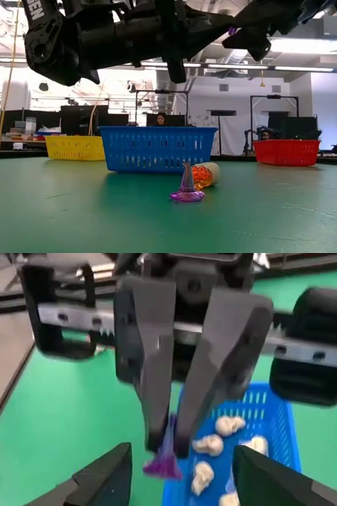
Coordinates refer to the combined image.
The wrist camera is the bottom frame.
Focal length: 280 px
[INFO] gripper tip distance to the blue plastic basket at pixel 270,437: 22.5 cm.
